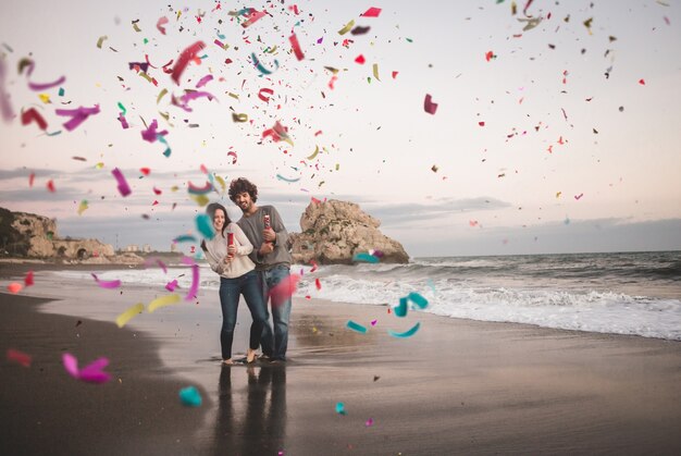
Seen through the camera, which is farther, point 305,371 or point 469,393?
point 305,371

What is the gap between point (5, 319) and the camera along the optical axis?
30.7 feet

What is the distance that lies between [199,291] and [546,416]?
1525 cm

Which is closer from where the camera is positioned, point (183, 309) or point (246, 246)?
point (246, 246)

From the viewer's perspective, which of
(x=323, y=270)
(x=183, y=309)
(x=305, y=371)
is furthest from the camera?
(x=323, y=270)

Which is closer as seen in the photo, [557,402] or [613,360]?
[557,402]

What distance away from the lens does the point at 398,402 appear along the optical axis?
4.27 m

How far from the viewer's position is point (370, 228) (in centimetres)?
3941

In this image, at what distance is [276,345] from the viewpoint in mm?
6035

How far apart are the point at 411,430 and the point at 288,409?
97 cm

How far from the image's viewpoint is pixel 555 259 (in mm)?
51938

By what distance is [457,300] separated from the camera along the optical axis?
12812mm

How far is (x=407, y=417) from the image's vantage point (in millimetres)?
3840

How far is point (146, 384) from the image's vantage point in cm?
476

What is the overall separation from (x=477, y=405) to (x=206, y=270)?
37441mm

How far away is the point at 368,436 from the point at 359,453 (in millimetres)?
296

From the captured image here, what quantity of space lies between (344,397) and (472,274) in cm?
2230

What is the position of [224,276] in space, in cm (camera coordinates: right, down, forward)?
(-123, 52, 592)

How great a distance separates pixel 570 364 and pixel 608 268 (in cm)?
2438

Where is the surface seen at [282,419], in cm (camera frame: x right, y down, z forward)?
(-40, 130, 379)

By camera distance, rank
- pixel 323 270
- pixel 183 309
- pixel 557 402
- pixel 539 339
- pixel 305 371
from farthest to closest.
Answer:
pixel 323 270 > pixel 183 309 > pixel 539 339 > pixel 305 371 > pixel 557 402

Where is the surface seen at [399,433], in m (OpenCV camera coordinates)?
(0.37, 1.28, 3.48)

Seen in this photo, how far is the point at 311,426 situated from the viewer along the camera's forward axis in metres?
3.65
